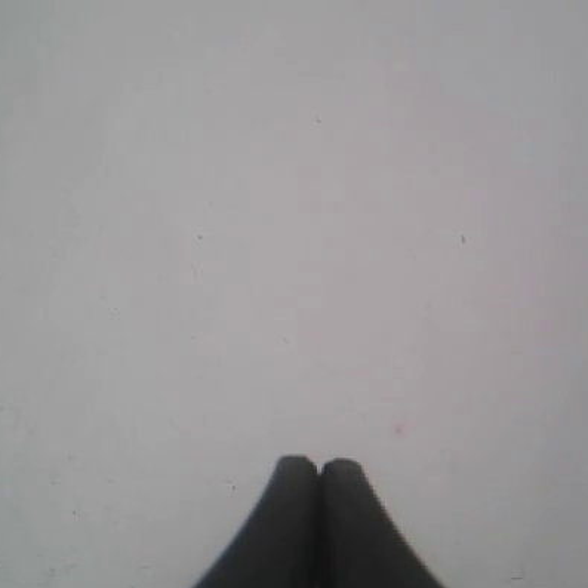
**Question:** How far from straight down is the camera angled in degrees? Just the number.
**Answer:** 17

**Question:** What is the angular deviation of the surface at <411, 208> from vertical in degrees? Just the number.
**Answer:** 90

